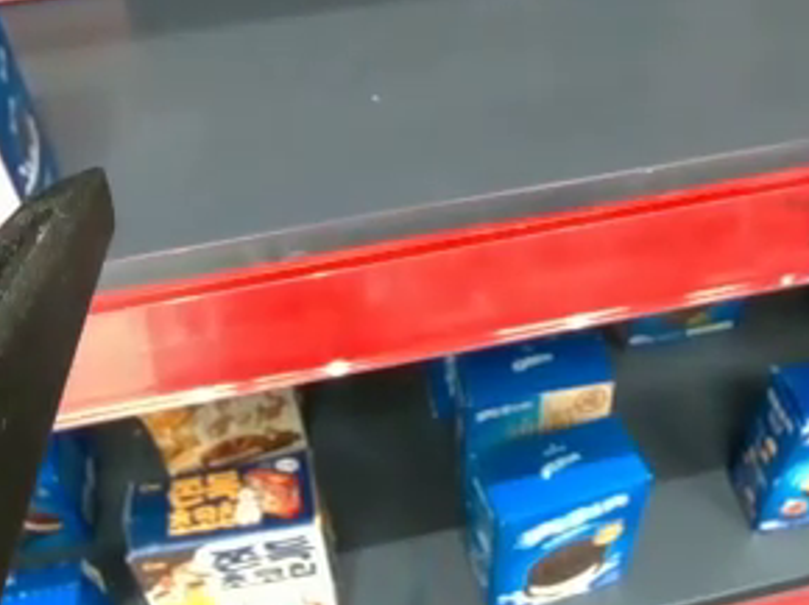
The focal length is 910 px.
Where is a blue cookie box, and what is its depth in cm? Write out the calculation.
Position in the image: (520, 372)
Opposite edges: (459, 406), (608, 368)
Size in pixels = sqrt((608 - 459)^2 + (406 - 368)^2) = 154 px
Physical size: about 9.4 cm
Depth = focal length * physical size / size in pixels = 910 * 9.4 / 154 = 55.5 cm
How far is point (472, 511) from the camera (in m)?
0.57
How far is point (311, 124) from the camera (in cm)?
30.9
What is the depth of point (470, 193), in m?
0.28
